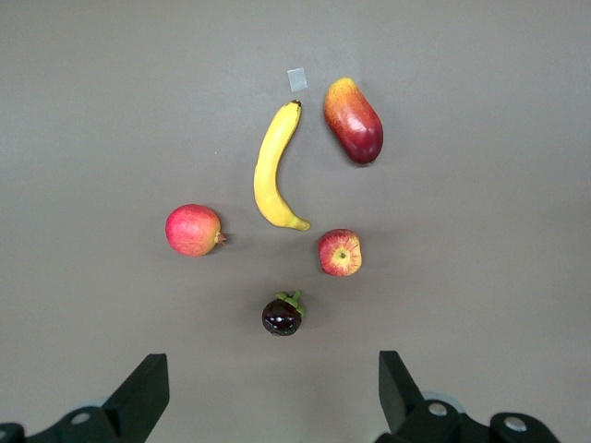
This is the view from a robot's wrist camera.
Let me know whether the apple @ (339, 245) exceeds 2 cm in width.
Yes.

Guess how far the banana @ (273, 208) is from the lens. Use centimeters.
52.6

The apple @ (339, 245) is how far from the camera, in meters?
0.508

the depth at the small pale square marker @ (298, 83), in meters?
0.521

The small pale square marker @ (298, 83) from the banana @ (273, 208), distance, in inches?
7.3

